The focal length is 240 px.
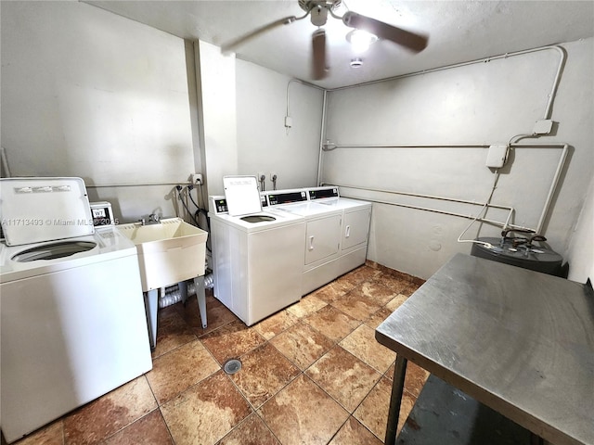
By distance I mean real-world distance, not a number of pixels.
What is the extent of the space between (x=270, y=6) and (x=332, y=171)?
6.89 ft

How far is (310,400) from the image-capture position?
1.38m

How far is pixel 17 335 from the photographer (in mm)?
1046

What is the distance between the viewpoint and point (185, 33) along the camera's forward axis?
1.89 m

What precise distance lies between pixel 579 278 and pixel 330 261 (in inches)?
69.1

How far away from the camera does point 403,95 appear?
2.57 meters

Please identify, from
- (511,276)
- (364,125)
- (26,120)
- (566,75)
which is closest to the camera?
(511,276)

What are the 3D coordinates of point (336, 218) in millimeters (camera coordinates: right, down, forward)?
(413, -44, 2463)

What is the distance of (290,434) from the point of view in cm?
120

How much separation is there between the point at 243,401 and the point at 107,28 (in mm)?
2618

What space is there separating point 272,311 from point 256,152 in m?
1.71

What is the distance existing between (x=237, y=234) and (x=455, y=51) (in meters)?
2.35

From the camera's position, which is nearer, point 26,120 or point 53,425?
point 53,425

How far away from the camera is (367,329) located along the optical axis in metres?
1.97

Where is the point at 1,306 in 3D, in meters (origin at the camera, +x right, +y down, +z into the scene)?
(-1.25, 0.36, 0.99)

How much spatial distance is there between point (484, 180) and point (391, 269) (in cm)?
138

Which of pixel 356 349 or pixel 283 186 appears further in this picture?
pixel 283 186

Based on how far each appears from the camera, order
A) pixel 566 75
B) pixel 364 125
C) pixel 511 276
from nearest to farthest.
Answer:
pixel 511 276 < pixel 566 75 < pixel 364 125

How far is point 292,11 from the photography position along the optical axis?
4.99ft

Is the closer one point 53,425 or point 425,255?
point 53,425

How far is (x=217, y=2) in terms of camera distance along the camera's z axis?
4.83 ft

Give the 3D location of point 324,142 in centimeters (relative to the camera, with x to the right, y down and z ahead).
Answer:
(39, -114, 335)

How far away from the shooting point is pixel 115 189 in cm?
186
